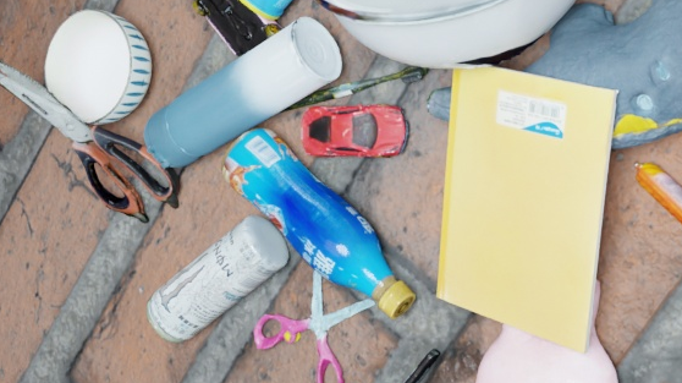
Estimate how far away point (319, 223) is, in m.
0.976
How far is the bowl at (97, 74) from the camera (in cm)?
114.6
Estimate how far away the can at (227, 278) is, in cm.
106.9
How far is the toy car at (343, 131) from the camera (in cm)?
101.6
